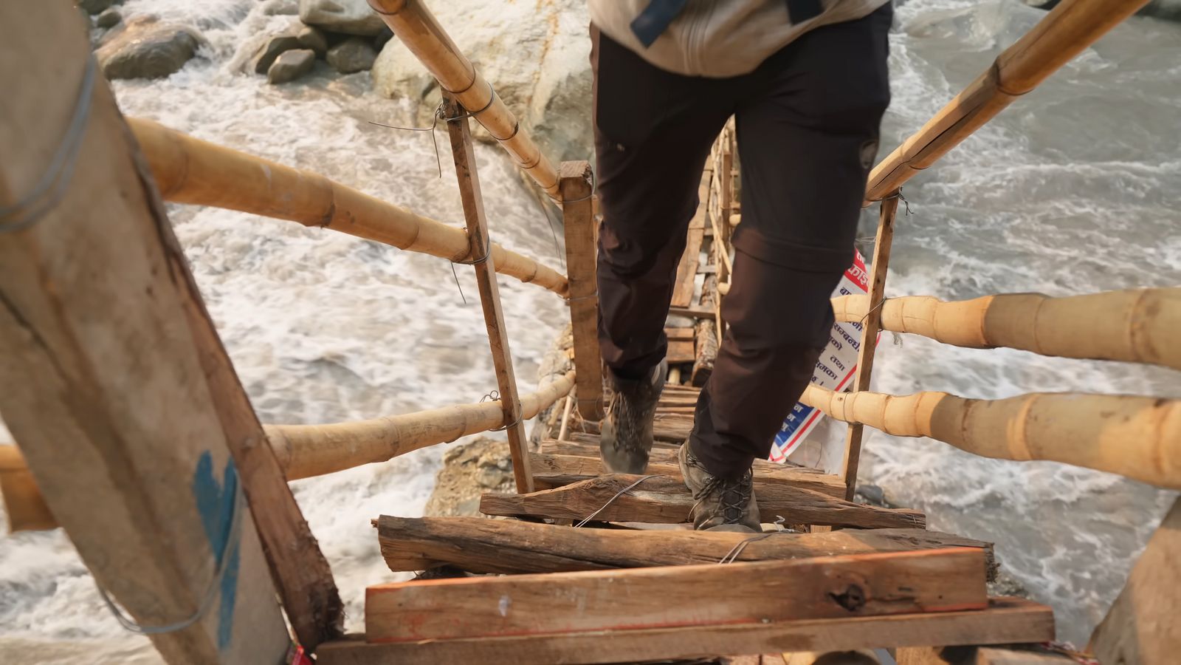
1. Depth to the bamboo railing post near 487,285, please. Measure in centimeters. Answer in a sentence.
Looking through the camera, the bamboo railing post near 487,285 is about 158.1 centimeters away.
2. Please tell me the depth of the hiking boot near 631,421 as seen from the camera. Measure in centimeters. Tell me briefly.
The hiking boot near 631,421 sits 178.4 centimeters from the camera.
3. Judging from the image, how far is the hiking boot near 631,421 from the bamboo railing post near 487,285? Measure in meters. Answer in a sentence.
Taking depth into account, the hiking boot near 631,421 and the bamboo railing post near 487,285 are 0.401 meters apart.
